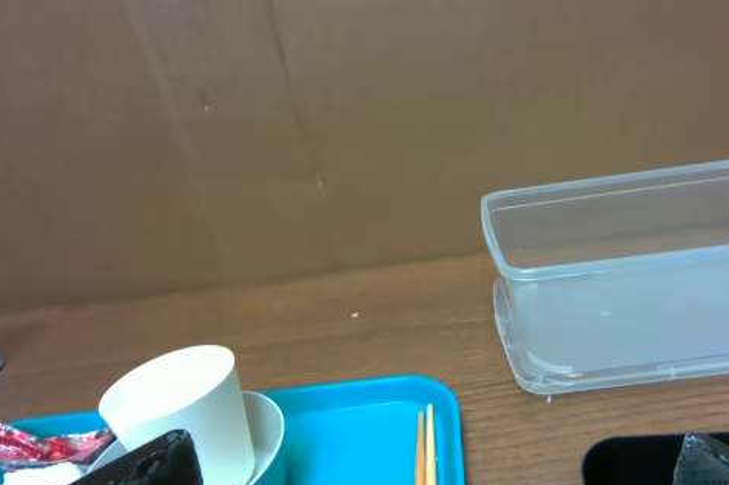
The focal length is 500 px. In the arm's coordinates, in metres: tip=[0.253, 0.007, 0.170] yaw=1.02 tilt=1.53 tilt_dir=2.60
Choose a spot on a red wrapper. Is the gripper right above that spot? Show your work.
Red wrapper: at (2, 447)
Spot straight below the gripper: below the image
Gap right in the image: about -0.350 m
Gap up in the image: about 0.198 m
Image right, in the arm's axes = (cos(yaw), sin(yaw)) = (cos(1.02), sin(1.02)) = (0.523, 0.852)
Image up, in the arm's axes = (-sin(yaw), cos(yaw)) = (-0.852, 0.523)
Move = gap right * image right + gap up * image up = -0.350 * (0.523, 0.852) + 0.198 * (-0.852, 0.523) = (-0.352, -0.195) m
Target = tip + move = (0.253, 0.007) + (-0.352, -0.195) = (-0.099, -0.188) m
Distance to move = sqrt((-0.352)^2 + (-0.195)^2) = 0.402 m
Lined up (within 0.02 m)? 0.402 >= 0.02, so no
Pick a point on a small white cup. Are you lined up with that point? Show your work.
Small white cup: at (198, 394)
Spot straight below the gripper: below the image
Gap right in the image: about -0.150 m
Gap up in the image: about 0.149 m
Image right, in the arm's axes = (cos(yaw), sin(yaw)) = (cos(1.02), sin(1.02)) = (0.523, 0.852)
Image up, in the arm's axes = (-sin(yaw), cos(yaw)) = (-0.852, 0.523)
Move = gap right * image right + gap up * image up = -0.150 * (0.523, 0.852) + 0.149 * (-0.852, 0.523) = (-0.205, -0.050) m
Target = tip + move = (0.253, 0.007) + (-0.205, -0.050) = (0.048, -0.043) m
Distance to move = sqrt((-0.205)^2 + (-0.050)^2) = 0.211 m
Lined up (within 0.02 m)? 0.211 >= 0.02, so no
